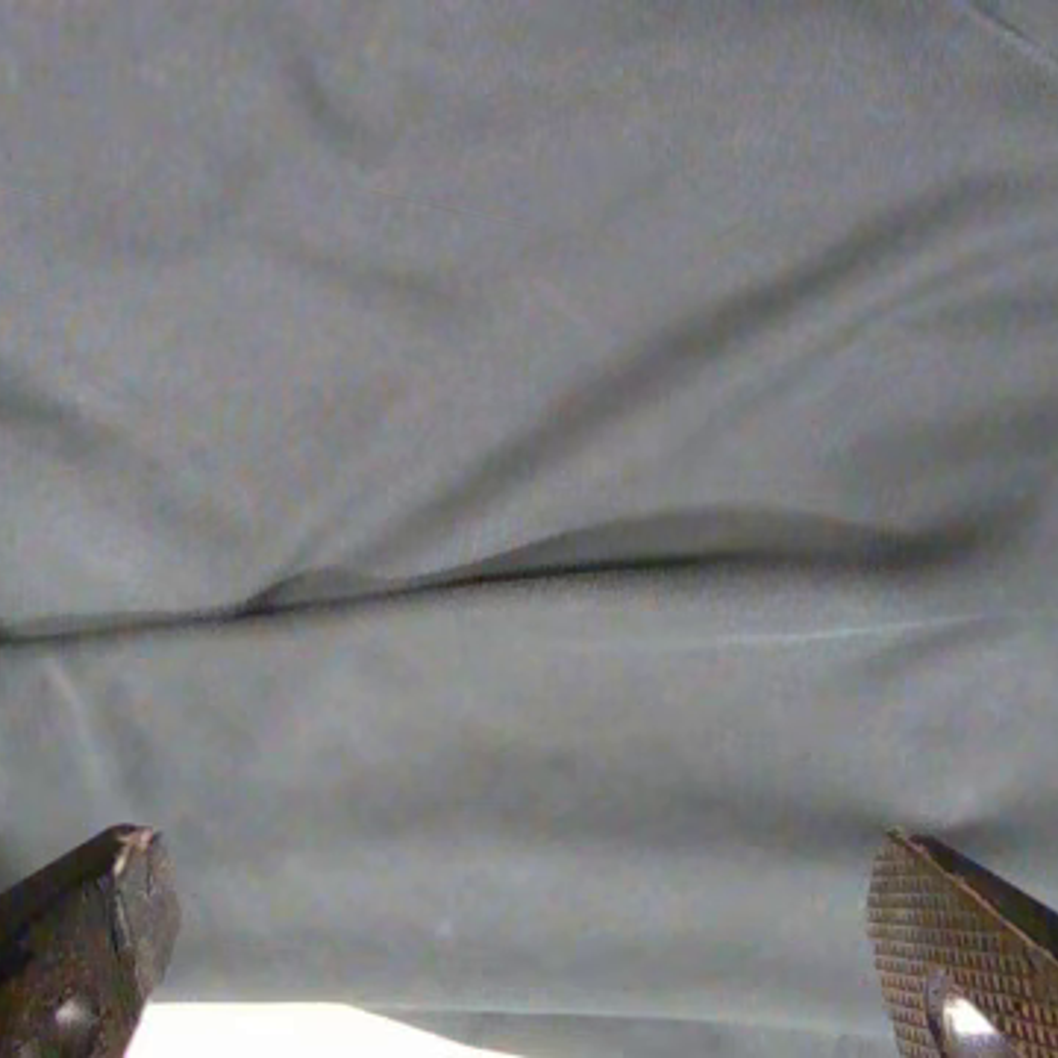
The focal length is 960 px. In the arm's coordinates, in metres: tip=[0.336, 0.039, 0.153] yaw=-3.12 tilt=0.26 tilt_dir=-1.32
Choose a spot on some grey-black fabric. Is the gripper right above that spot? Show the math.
Grey-black fabric: pixel (545, 456)
Where the gripper would land: (562, 550)
Error right in the picture ≈ -0.005 m
Error up in the picture ≈ 0.025 m
Picture right, in the arm's axes = (cos(yaw), sin(yaw)) = (cos(-3.12), sin(-3.12)) = (-1.000, -0.022)
Picture up, in the arm's axes = (-sin(yaw), cos(yaw)) = (0.022, -1.000)
Move = error right · picture right + error up · picture up = -0.005 · (-1.000, -0.022) + 0.025 · (0.022, -1.000) = (0.006, -0.025) m
Target = tip + move = (0.336, 0.039) + (0.006, -0.025) = (0.342, 0.014) m
Length of the move = √(0.006² + (-0.025)²) = 0.026 m
Lined up (within 0.02 m)? 0.026 ≥ 0.02, so no
